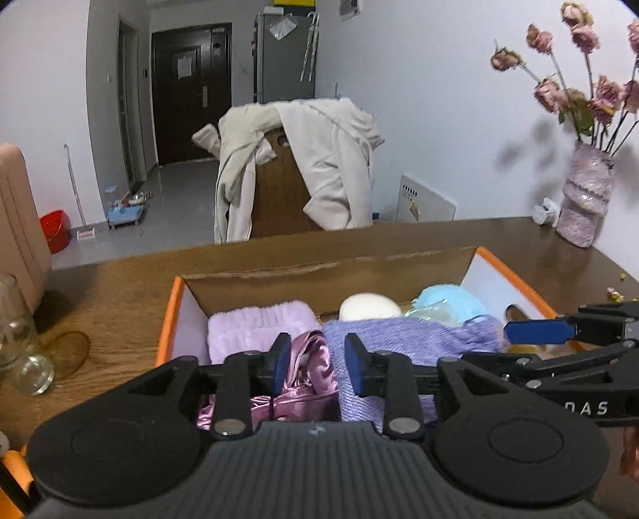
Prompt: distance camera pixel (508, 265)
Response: Roughly 421mm.

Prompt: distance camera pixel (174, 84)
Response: Roughly 3304mm.

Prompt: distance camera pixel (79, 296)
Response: Roughly 319mm.

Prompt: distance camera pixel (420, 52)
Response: Roughly 1037mm.

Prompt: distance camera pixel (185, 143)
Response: Roughly 3829mm.

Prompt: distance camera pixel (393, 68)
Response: Roughly 1269mm.

